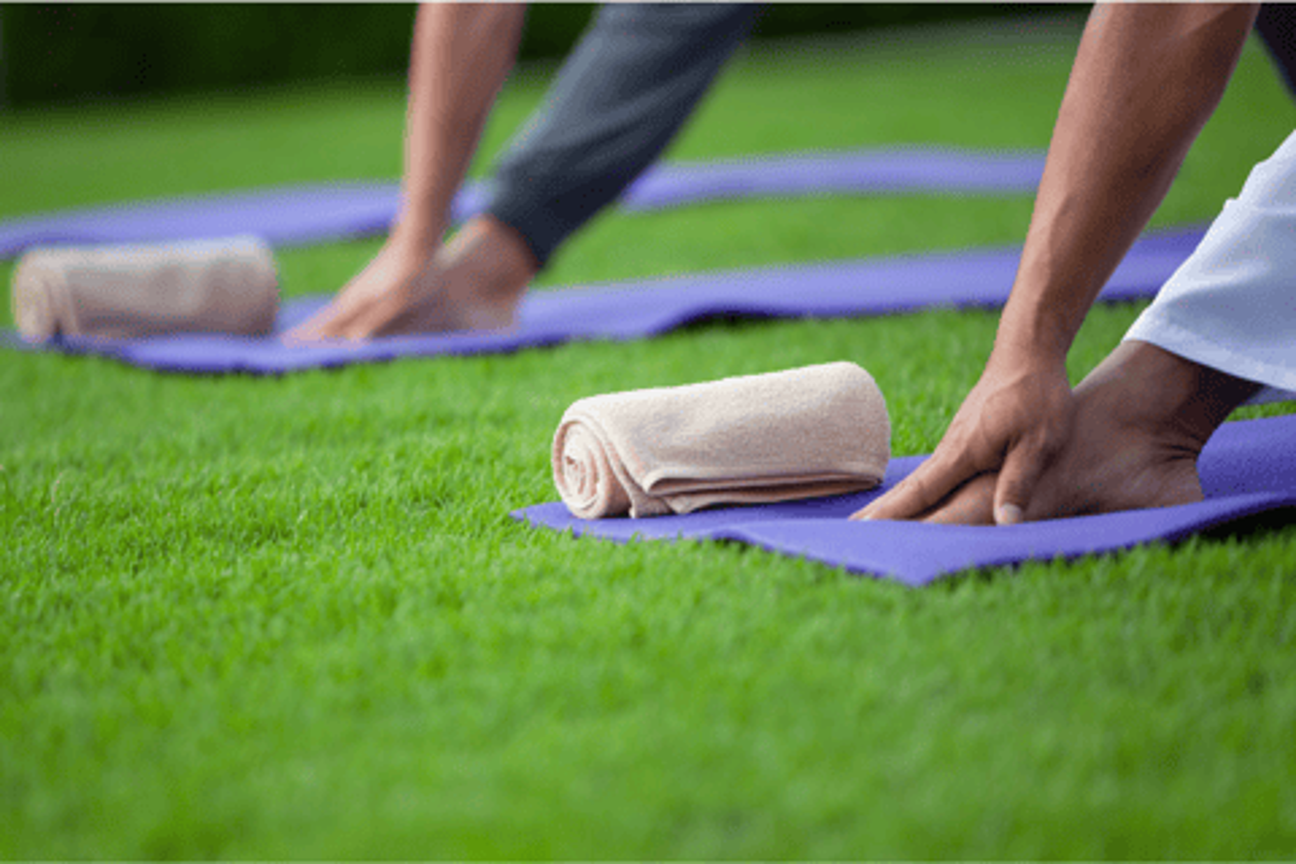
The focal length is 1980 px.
The overall length of the beige rolled towel at (x=724, y=444) works out to twenty-three centimetres.
